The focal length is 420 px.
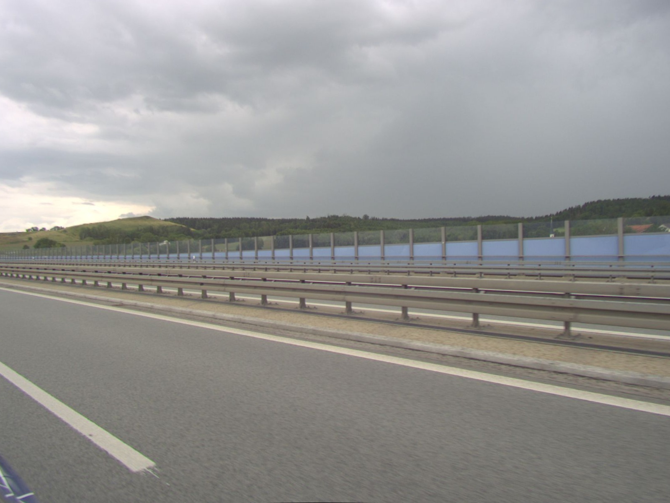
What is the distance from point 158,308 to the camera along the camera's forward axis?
1142 centimetres

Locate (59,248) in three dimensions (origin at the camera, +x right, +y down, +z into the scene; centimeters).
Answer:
(-4189, -39, 6233)

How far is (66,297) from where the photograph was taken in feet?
48.6

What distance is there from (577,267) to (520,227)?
3.44 metres

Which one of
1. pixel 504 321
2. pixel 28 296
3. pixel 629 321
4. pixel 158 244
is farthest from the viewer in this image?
pixel 158 244

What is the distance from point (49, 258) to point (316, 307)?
7282cm

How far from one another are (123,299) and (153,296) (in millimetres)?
896

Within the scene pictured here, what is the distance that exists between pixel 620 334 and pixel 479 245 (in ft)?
52.7

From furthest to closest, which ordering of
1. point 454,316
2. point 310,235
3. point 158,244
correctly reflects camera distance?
point 158,244
point 310,235
point 454,316

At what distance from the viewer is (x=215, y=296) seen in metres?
12.2

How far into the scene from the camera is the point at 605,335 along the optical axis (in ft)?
19.9

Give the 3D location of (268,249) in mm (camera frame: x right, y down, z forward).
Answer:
(-5217, -142, 32515)

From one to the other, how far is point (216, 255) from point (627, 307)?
34.5m

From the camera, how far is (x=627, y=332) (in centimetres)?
621

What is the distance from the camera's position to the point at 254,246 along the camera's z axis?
3327cm

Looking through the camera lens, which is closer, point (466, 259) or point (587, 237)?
point (587, 237)

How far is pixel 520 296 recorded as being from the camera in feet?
20.3

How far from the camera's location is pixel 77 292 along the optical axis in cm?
1573

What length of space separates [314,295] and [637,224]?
16014 millimetres

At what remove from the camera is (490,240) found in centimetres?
2155

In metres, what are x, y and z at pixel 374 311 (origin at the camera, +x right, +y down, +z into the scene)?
(0.84, 1.22, 8.89)

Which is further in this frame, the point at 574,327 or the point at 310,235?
the point at 310,235

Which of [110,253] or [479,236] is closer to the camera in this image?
[479,236]
